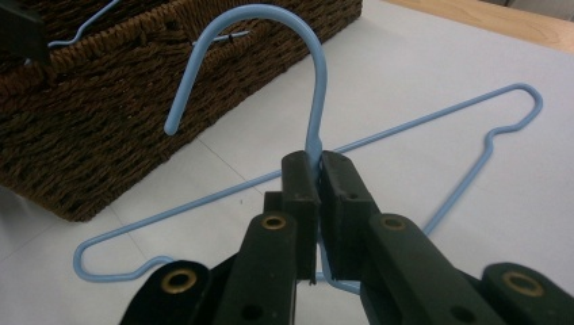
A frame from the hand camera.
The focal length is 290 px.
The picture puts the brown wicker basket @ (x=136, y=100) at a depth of 212 mm.
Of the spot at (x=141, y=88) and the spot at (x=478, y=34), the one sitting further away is the spot at (x=478, y=34).
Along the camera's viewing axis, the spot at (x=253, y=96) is 296 mm out.
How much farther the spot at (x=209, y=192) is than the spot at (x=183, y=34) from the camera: 31 mm.
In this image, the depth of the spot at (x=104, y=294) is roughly 197 mm.
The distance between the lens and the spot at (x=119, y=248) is 215 mm.
